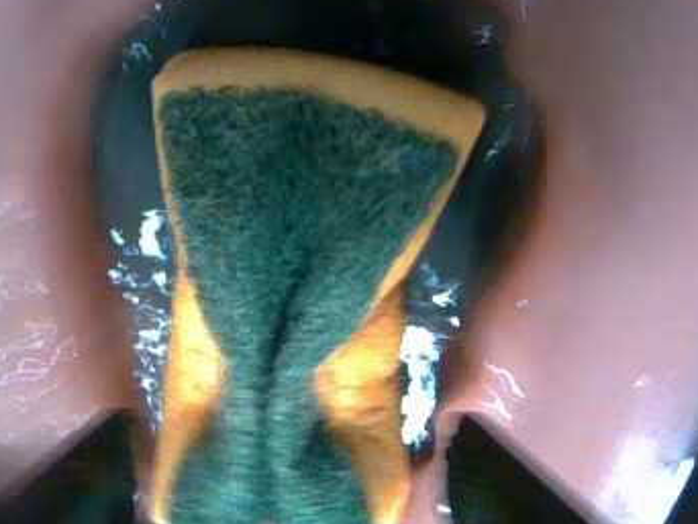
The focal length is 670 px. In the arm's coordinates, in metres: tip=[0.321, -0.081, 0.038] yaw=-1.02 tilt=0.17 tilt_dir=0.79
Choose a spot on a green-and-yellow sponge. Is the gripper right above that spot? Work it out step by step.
Green-and-yellow sponge: pixel (296, 292)
Going straight down, the gripper lands at: (289, 400)
Error right in the image: about 0.001 m
Error up in the image: about 0.019 m
Image right, in the arm's axes = (cos(yaw), sin(yaw)) = (cos(-1.02), sin(-1.02)) = (0.523, -0.852)
Image up, in the arm's axes = (-sin(yaw), cos(yaw)) = (0.852, 0.523)
Move = error right * image right + error up * image up = 0.001 * (0.523, -0.852) + 0.019 * (0.852, 0.523) = (0.017, 0.009) m
New position = tip + move = (0.321, -0.081) + (0.017, 0.009) = (0.338, -0.072) m
Distance to move = sqrt(0.017^2 + 0.009^2) = 0.019 m
Lined up (within 0.02 m)? 0.019 < 0.02, so yes
